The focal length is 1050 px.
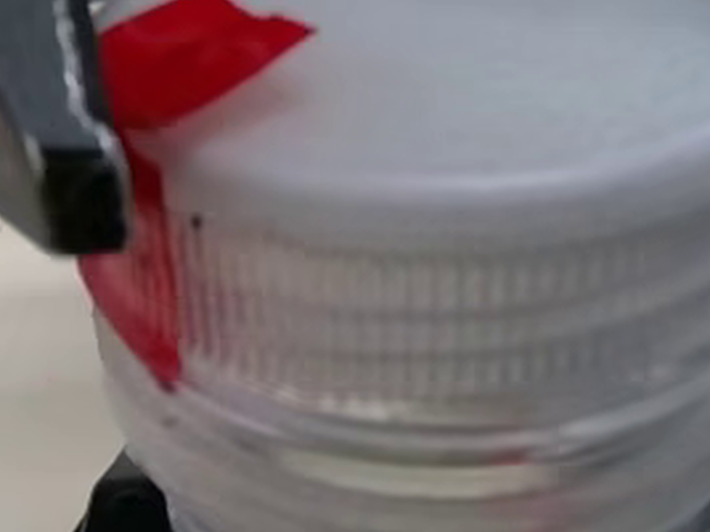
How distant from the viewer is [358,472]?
5.0cm

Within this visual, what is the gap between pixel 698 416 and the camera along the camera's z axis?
53mm

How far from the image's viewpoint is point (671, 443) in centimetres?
5.2

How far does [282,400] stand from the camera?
0.162 feet

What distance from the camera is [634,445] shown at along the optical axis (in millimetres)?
51

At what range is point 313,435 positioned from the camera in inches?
1.94
